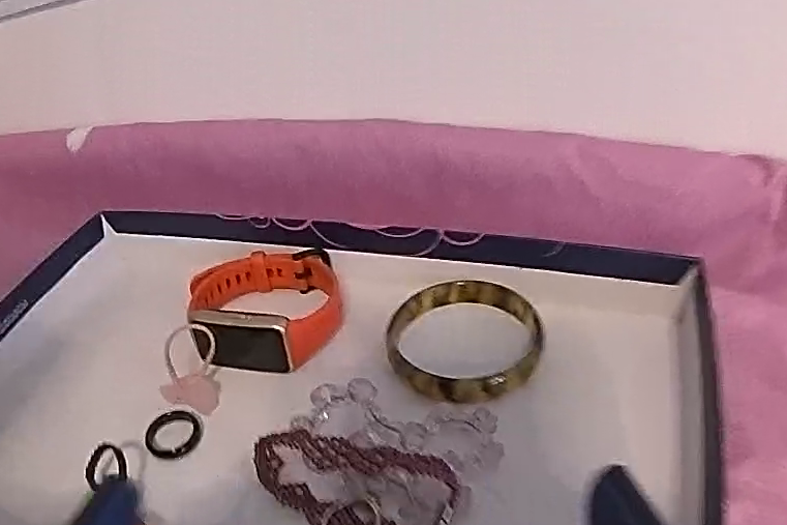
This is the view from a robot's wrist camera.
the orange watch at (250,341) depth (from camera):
241 mm
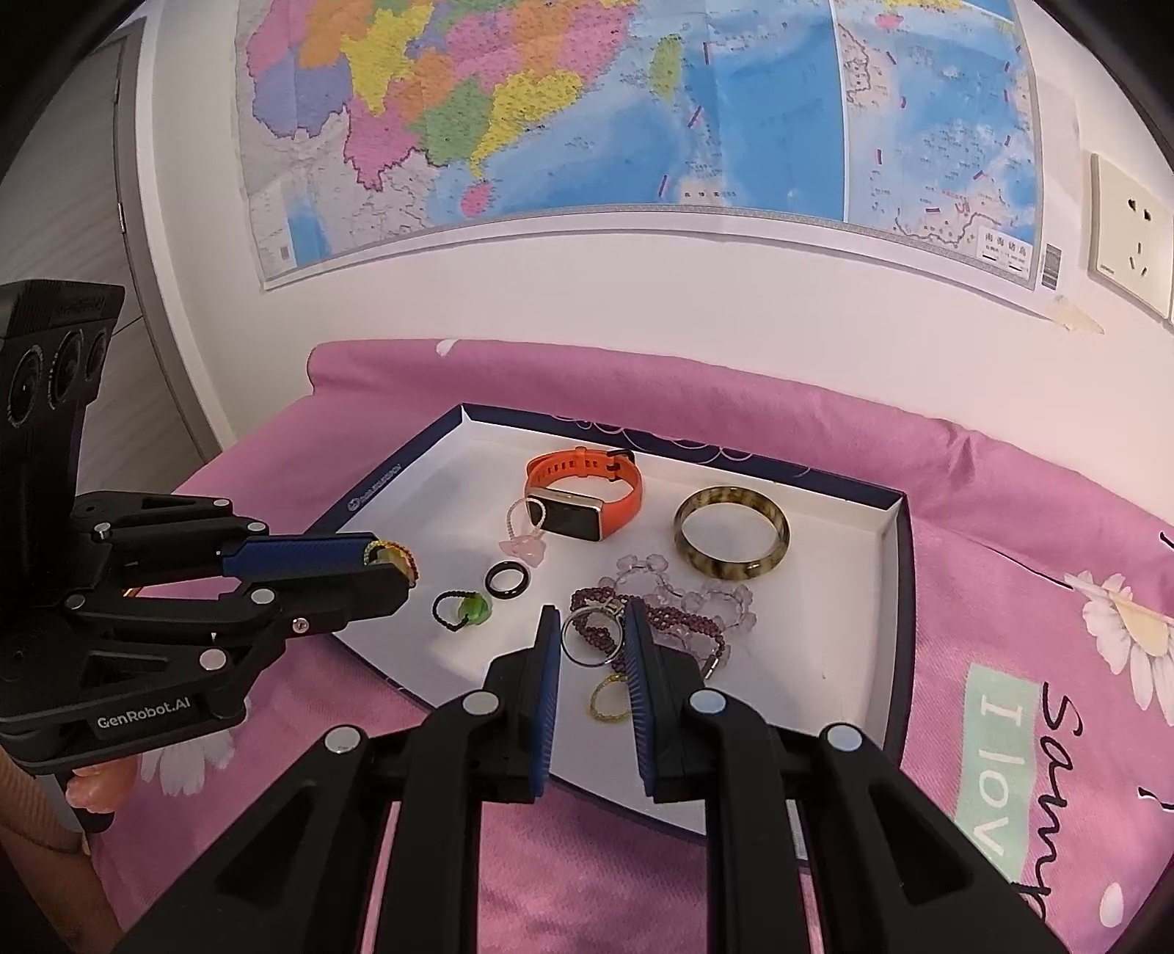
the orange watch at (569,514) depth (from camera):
230 mm
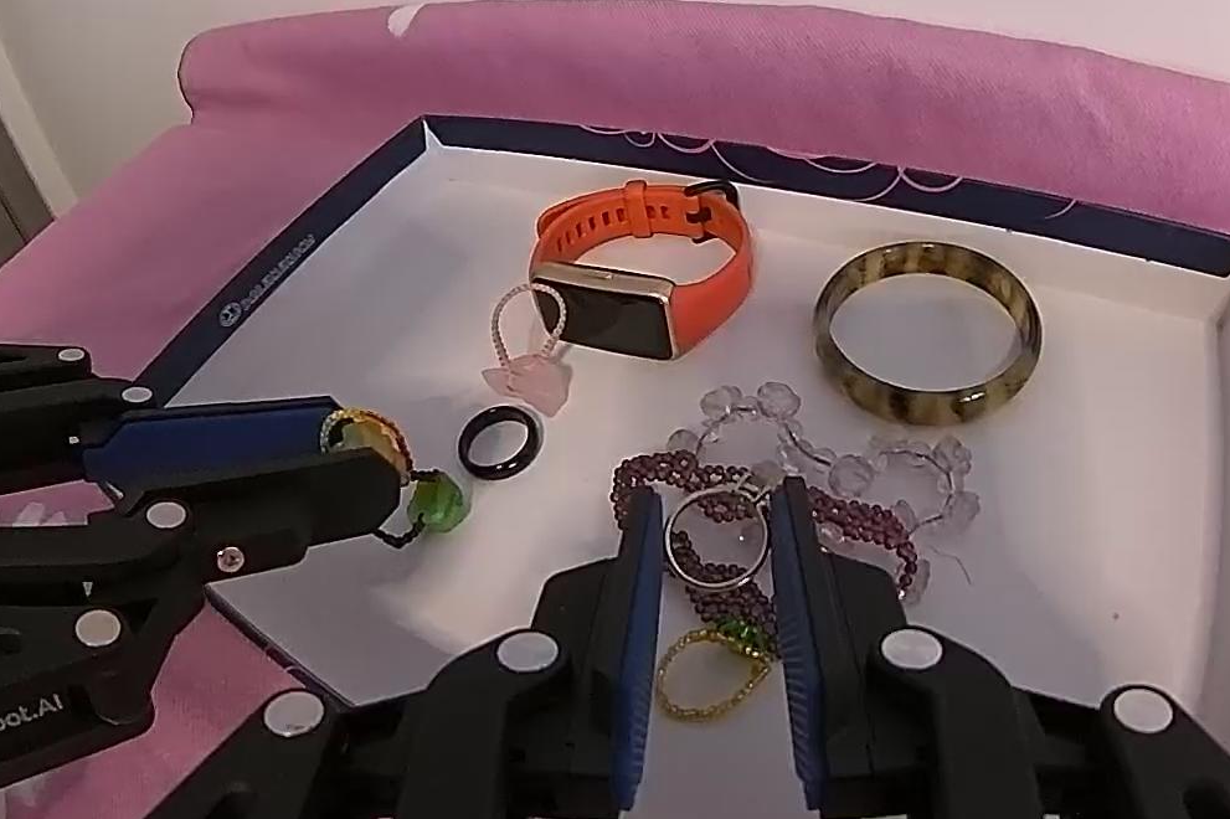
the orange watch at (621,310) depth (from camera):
199 mm
